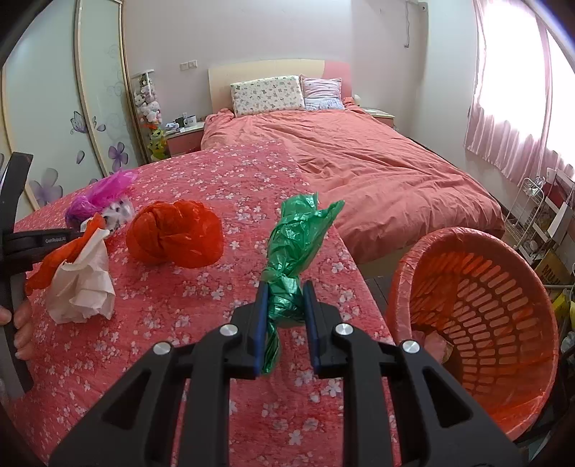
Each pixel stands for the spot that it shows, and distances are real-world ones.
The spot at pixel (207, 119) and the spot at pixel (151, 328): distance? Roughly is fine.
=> about 2077 millimetres
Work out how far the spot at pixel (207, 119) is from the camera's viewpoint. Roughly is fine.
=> about 1756 millimetres
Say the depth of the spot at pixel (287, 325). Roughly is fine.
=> about 109 millimetres
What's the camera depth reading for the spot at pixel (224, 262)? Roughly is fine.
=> about 194 millimetres
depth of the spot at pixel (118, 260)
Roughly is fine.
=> about 196 millimetres
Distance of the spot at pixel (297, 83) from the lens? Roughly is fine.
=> about 1774 millimetres
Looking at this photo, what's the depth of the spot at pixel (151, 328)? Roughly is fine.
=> about 141 millimetres
